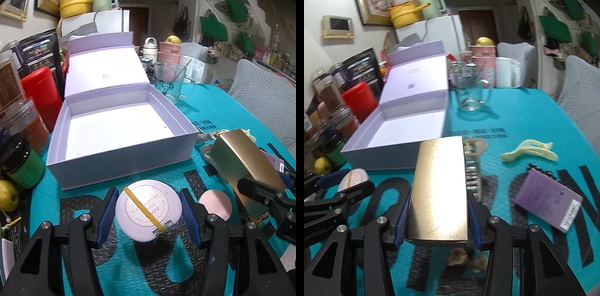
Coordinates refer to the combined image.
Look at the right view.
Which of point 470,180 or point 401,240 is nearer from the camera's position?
point 401,240

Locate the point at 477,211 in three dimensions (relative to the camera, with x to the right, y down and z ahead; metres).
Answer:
(0.017, 0.041, 0.085)

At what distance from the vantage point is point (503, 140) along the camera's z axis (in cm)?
26.3

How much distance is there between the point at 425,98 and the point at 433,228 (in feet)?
1.168

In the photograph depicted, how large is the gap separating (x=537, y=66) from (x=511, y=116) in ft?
6.293

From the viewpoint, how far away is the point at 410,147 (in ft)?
0.690

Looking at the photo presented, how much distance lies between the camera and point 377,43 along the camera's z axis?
675mm

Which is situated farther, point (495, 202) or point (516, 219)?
point (495, 202)

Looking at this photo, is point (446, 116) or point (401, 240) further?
point (446, 116)

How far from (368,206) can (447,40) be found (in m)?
1.144

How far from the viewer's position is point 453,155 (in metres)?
0.126

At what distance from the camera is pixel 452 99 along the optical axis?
44.0cm

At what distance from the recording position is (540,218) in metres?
0.142

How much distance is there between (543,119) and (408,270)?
0.406 meters

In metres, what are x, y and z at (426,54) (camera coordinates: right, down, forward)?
(-0.088, -0.359, 0.445)

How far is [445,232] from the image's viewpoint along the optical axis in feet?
0.263

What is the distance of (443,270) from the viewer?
114 mm
